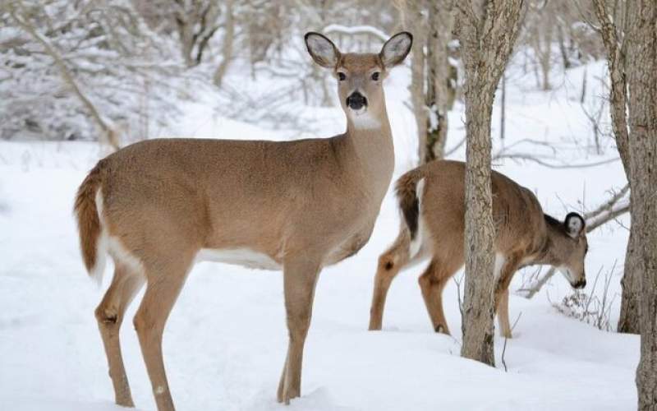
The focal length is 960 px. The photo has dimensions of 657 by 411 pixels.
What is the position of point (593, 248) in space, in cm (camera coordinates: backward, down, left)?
(-1094, 49, -301)

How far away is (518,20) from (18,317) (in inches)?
161

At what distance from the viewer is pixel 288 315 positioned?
538cm

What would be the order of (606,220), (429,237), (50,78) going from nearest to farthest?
(429,237) < (606,220) < (50,78)

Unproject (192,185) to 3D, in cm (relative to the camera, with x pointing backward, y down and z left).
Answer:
(-527, -11, 74)

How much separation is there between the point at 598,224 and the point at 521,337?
1.86 metres

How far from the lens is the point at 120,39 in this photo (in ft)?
45.6

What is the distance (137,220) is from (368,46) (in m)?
13.0

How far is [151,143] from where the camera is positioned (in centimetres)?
541

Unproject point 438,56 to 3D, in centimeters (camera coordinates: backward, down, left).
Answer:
(-1213, -188, -138)

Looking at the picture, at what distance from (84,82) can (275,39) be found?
1196cm

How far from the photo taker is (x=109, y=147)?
1291 centimetres

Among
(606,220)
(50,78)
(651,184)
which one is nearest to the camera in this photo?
(651,184)

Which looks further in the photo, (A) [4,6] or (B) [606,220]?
(A) [4,6]

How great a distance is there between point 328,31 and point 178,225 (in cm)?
846

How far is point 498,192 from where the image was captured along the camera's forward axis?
768 centimetres

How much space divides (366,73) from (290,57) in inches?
769

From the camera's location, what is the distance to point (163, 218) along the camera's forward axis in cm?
507

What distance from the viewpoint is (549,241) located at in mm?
8586

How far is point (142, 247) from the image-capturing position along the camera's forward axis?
504 cm

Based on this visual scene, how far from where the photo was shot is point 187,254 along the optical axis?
5094 mm

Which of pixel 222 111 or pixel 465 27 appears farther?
pixel 222 111

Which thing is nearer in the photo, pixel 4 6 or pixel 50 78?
pixel 4 6
